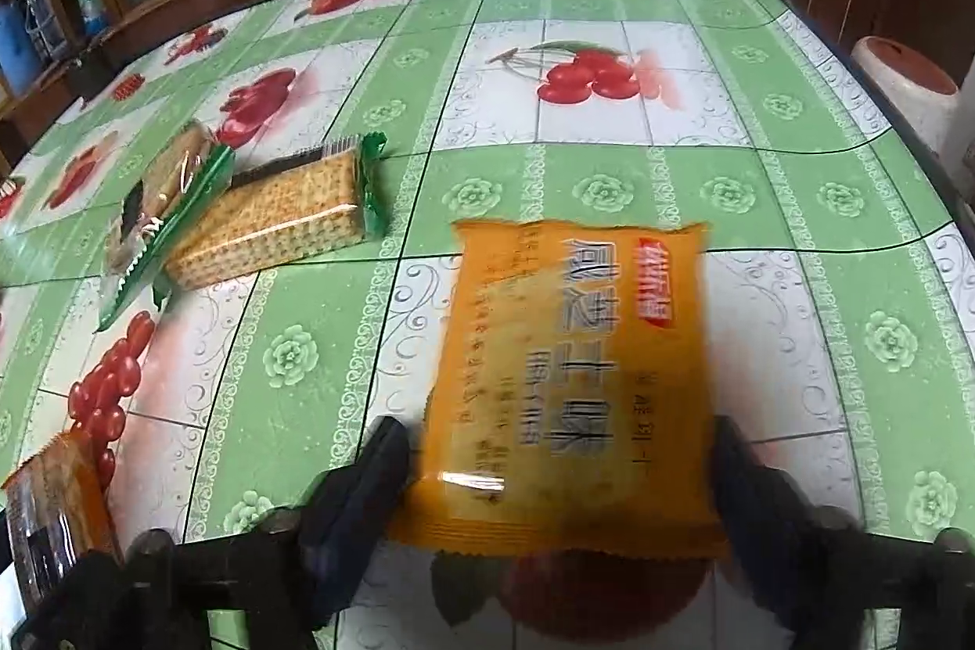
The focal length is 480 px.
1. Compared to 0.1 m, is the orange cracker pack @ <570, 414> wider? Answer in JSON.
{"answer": false}
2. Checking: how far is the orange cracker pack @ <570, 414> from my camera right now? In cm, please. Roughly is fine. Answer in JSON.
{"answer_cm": 11}
